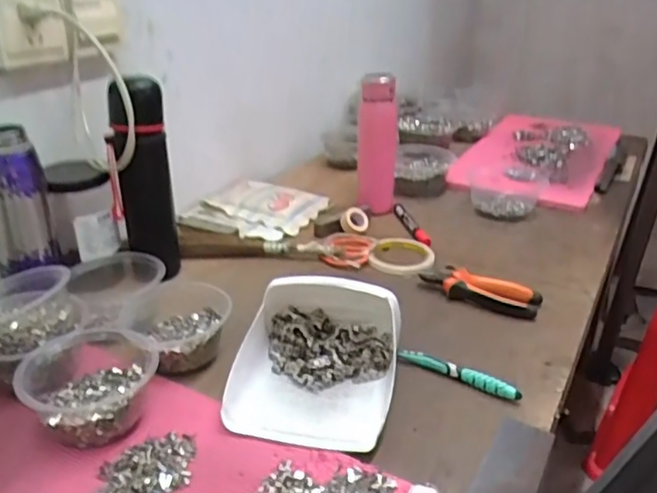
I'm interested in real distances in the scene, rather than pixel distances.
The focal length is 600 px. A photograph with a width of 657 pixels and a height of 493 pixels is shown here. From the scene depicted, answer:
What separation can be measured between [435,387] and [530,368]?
0.108 m

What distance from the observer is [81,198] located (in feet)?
2.487

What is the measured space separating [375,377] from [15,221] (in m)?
0.435

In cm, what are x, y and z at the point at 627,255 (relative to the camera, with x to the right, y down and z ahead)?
(78.8, 2.3, 158.4)

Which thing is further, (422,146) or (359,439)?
(422,146)

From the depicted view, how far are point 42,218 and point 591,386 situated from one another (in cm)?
144.5

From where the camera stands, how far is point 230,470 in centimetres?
49.9

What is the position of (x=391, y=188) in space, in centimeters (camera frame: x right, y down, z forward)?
(11.3, -10.3, 107.6)

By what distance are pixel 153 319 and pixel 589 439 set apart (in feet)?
3.857

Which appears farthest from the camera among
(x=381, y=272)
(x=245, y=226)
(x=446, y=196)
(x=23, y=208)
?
(x=446, y=196)

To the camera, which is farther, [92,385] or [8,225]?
[8,225]

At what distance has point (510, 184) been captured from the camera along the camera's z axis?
109.0cm

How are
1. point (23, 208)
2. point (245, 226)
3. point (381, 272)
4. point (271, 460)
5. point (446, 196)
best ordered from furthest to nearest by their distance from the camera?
point (446, 196) → point (245, 226) → point (381, 272) → point (23, 208) → point (271, 460)

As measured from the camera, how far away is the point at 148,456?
501mm

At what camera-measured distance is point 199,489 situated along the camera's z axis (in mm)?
483

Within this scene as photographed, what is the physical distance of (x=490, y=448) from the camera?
1.741 ft

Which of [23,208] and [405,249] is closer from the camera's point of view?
[23,208]

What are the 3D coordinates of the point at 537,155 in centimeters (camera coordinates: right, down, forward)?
(43.9, -19.1, 126.6)

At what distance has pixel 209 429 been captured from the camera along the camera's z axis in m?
0.536

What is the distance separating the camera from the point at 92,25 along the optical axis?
0.790 meters

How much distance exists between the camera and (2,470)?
0.490m

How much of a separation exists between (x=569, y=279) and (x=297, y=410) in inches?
17.57

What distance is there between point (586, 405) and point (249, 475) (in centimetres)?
125.7
